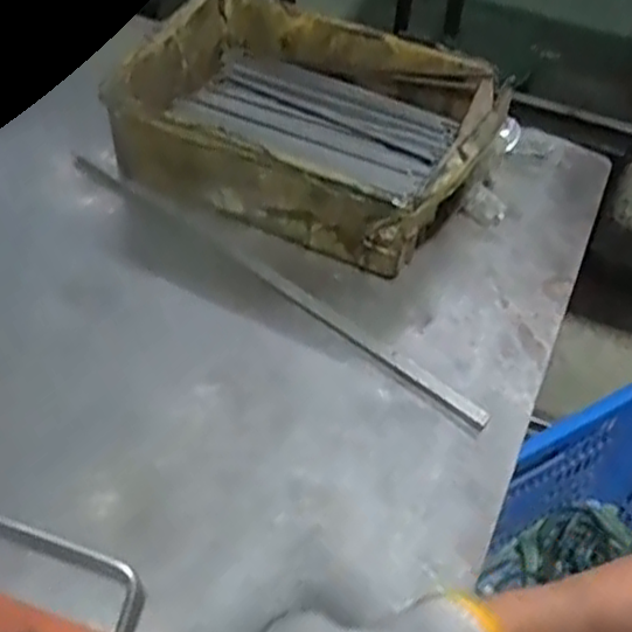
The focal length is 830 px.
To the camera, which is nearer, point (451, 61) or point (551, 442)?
point (451, 61)

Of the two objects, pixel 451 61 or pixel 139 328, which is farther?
pixel 451 61

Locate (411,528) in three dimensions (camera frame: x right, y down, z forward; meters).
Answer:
(0.053, 0.117, 0.459)

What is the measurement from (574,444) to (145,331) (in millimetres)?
732

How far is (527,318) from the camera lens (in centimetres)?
55.6

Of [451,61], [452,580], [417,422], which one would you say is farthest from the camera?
[451,61]

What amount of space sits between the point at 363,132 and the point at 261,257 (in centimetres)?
13.0

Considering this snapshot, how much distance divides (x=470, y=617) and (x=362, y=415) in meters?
0.21

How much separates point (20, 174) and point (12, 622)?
33.4 centimetres

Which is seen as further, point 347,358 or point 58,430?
point 347,358

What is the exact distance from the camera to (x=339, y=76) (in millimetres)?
656

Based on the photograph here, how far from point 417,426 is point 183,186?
23.4 cm

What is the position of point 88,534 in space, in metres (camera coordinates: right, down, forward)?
(-0.117, 0.112, 0.429)

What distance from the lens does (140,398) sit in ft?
1.60

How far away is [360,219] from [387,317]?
6.7cm

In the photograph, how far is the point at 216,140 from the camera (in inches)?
20.98

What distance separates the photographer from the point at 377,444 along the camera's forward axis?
488 millimetres

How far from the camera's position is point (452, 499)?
469 mm

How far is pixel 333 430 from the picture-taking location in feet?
1.61

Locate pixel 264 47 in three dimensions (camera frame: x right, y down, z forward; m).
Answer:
(-0.042, -0.218, 0.667)

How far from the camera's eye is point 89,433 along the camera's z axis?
0.46m

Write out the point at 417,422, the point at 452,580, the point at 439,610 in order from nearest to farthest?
the point at 439,610 → the point at 452,580 → the point at 417,422

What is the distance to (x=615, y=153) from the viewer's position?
1.68m
